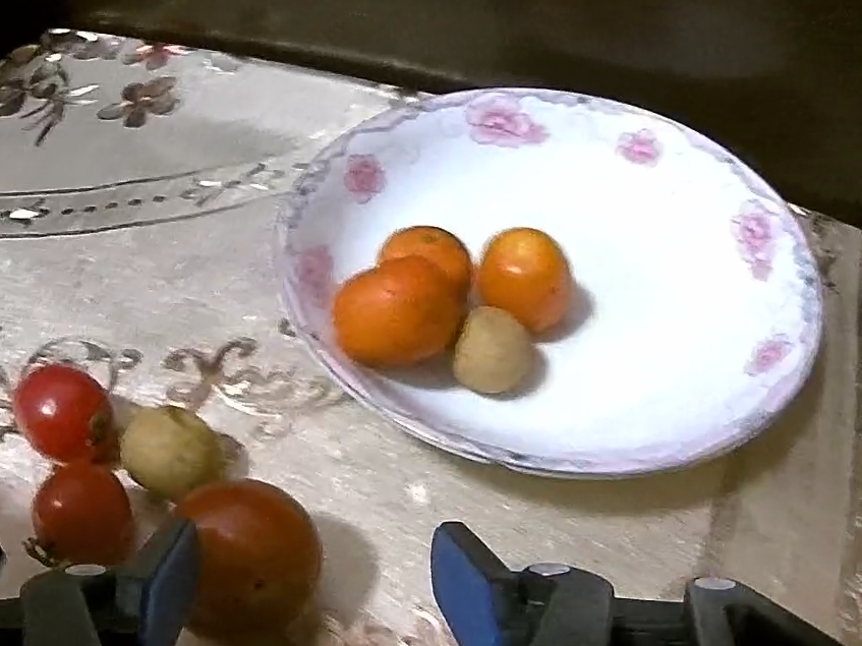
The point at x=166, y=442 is 0.8 in above the table.
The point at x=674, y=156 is 0.9 in above the table.
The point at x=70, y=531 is 0.8 in above the table.
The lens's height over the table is 7.4 in.
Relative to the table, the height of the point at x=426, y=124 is 0.9 in.
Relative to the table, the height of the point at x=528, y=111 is 0.9 in.
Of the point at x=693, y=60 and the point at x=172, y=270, the point at x=172, y=270 is lower.
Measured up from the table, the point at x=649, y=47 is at 2.0 in.
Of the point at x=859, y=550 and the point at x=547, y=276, the point at x=547, y=276 is higher.
